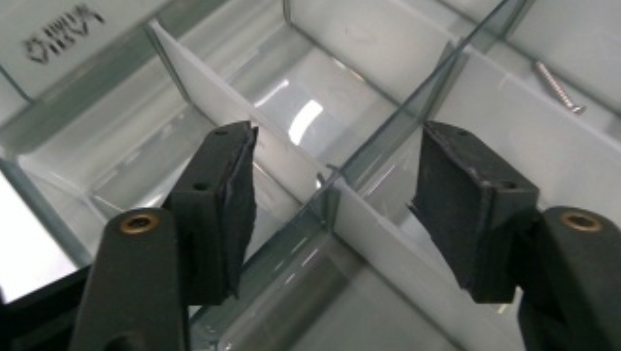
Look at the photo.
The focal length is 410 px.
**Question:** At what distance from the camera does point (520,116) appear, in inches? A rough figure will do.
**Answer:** 4in.

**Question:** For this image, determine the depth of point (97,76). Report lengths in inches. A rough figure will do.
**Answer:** 4in.

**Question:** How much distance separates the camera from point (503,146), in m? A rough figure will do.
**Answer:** 0.12m.

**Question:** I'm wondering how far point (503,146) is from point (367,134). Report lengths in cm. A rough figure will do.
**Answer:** 4cm.

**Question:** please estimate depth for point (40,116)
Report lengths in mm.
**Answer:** 99mm.

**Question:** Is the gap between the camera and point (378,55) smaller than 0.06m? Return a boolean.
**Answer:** False

